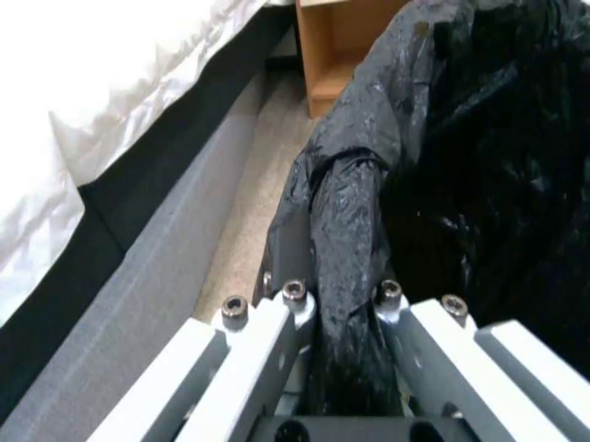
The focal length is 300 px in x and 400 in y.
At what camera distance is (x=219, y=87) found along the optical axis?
0.708 metres

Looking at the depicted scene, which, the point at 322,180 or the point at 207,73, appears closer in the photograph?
the point at 322,180

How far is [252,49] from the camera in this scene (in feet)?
2.737

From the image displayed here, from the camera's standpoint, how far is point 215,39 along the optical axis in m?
0.629

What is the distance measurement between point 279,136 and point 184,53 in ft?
1.649

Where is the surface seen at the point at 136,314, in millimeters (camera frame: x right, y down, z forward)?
(-263, 118, 499)

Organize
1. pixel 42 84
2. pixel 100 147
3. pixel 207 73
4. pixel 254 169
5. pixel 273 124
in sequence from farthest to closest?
pixel 273 124 > pixel 254 169 > pixel 207 73 > pixel 100 147 > pixel 42 84

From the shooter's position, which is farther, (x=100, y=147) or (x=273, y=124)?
(x=273, y=124)

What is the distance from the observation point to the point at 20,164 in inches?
11.81

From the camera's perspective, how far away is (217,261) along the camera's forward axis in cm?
73.1

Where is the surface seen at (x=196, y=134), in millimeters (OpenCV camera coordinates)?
(-209, -139, 652)

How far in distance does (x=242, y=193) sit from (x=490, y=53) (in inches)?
29.83

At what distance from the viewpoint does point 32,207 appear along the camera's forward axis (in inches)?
12.40

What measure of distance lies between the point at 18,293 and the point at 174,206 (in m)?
0.284

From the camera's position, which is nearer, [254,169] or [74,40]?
[74,40]

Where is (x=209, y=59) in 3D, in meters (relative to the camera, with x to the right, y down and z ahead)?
(-0.182, -0.264, 0.654)

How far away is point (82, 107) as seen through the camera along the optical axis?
358 mm

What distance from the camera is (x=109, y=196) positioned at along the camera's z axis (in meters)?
0.468

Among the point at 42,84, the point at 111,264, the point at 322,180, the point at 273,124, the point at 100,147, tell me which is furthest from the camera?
the point at 273,124

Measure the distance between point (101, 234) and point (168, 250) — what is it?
122 millimetres

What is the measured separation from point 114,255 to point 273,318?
0.496 meters

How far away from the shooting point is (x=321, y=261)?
0.336 ft

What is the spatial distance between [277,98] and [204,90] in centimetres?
55.8
